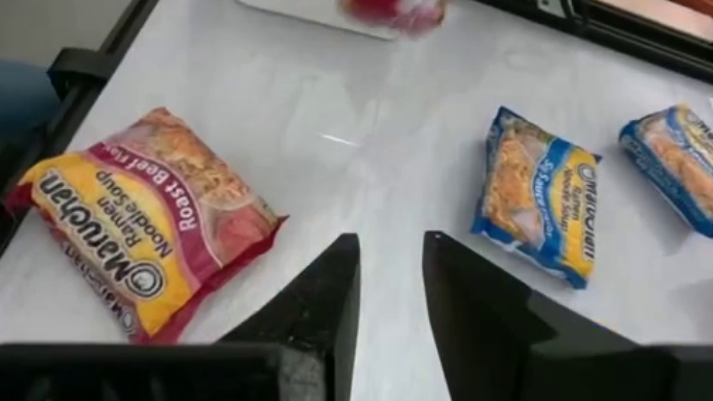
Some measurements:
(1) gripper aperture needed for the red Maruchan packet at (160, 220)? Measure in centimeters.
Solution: 11.8
